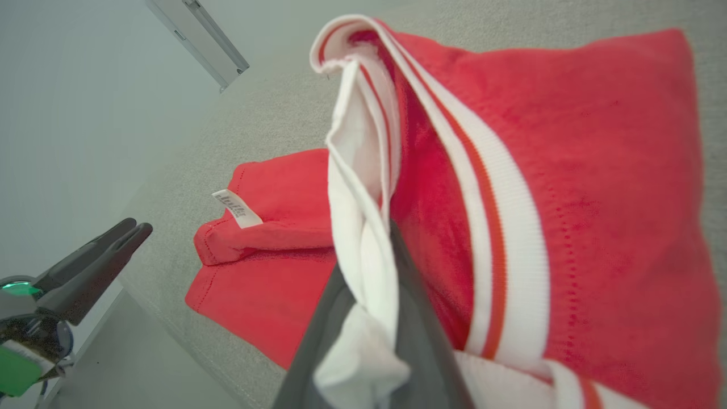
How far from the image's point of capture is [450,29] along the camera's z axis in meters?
0.265

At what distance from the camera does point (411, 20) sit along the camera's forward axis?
0.318 m

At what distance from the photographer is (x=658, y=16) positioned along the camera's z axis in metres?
0.162

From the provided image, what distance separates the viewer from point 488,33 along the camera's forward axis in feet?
0.759

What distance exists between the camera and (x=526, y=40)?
20.4 centimetres

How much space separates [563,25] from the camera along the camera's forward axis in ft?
0.643

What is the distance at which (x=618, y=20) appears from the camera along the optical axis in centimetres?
17.4
